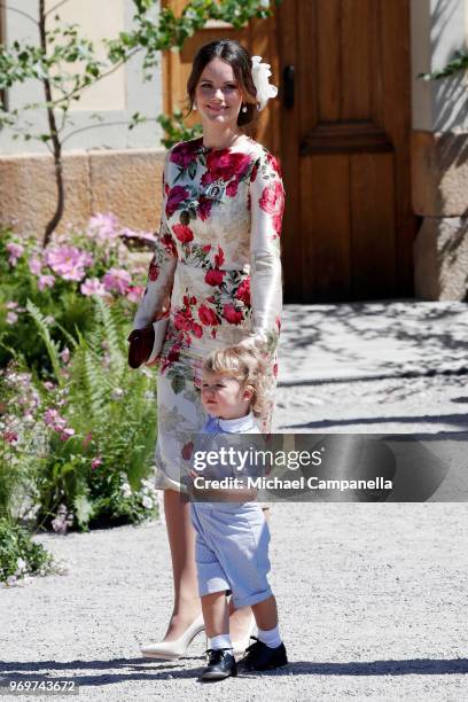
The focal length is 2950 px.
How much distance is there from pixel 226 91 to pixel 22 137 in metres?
8.00

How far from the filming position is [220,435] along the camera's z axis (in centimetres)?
771

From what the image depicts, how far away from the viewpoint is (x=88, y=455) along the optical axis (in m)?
11.0

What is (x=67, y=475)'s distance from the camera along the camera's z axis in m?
10.8

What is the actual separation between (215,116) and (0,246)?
736cm

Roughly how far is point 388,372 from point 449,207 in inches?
93.8

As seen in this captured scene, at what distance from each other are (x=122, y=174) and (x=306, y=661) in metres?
8.57

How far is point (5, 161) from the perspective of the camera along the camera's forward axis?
15.9 metres

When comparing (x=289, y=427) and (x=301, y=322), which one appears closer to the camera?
(x=289, y=427)

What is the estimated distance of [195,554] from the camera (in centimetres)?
780

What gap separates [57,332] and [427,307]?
333 cm

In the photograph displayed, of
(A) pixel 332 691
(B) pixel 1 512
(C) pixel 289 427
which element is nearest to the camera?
(A) pixel 332 691

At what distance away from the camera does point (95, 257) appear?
49.4 feet

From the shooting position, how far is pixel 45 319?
13.2 m

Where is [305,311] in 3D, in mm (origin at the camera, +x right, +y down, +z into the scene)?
(418, -231, 17175)

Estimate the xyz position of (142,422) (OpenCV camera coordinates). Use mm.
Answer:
(-354, 278, 11432)

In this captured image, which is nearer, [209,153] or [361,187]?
[209,153]

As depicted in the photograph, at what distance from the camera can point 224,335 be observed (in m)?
8.20

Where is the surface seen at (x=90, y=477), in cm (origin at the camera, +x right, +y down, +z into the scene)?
(-54, 47, 1101)

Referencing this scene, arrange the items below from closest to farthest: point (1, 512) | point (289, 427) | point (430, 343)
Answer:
1. point (1, 512)
2. point (289, 427)
3. point (430, 343)

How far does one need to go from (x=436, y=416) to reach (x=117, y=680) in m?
6.12

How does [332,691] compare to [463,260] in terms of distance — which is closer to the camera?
[332,691]

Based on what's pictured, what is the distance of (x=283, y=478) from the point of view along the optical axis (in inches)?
357
